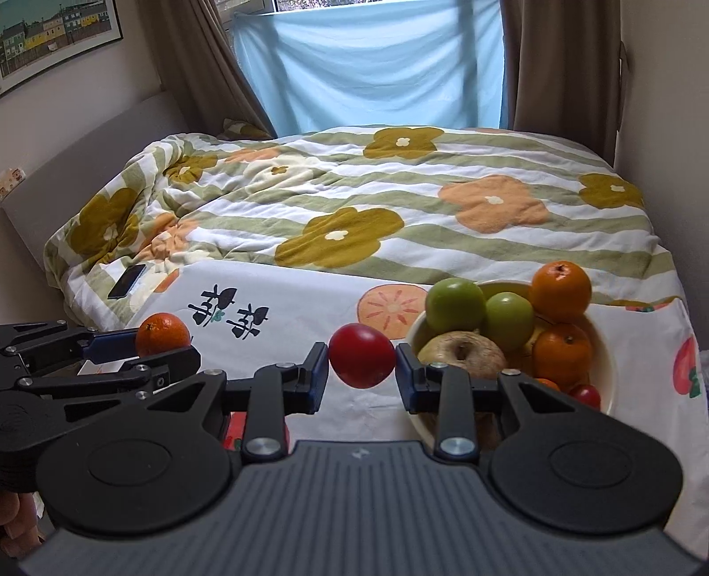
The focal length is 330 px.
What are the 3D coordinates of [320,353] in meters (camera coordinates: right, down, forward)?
(-0.015, 0.031, 0.124)

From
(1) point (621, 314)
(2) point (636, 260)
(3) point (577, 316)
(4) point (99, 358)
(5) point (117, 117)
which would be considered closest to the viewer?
(4) point (99, 358)

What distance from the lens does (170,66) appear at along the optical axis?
1278 mm

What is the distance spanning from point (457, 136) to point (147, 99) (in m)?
1.509

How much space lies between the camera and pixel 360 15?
112.9cm

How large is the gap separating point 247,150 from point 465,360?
1257 millimetres

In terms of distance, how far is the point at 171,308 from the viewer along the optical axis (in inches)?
16.02

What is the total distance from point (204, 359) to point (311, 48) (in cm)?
149.6

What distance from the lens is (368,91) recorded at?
1.379m

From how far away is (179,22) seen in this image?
109.9 centimetres

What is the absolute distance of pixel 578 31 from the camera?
30.75 inches

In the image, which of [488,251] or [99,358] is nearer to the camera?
[99,358]

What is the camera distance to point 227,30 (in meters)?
1.243

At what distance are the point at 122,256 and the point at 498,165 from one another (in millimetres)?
1204

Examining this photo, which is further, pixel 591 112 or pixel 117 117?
pixel 117 117

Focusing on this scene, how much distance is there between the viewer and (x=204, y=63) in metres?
1.298

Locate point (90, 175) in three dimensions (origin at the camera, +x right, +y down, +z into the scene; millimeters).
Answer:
(-1087, -401, 966)
